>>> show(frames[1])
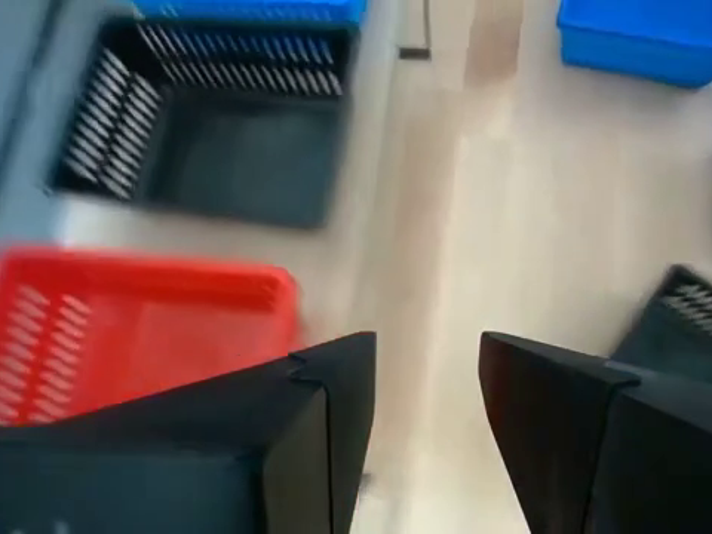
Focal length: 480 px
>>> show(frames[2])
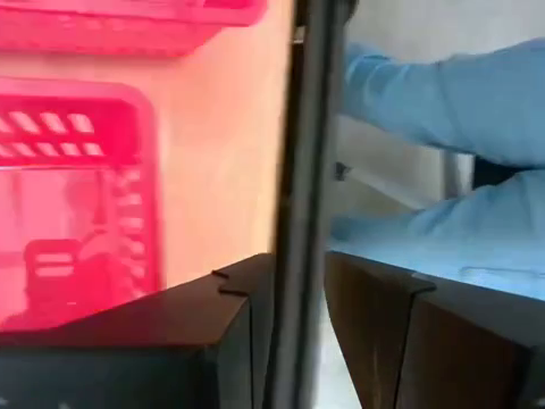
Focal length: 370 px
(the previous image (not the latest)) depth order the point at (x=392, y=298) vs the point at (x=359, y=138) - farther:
the point at (x=392, y=298)
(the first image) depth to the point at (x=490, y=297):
15.5 in
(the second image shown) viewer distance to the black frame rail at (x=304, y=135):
7.3 in
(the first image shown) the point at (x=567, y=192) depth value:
16.1 in
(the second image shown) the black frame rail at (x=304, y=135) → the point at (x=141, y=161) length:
3.1 in
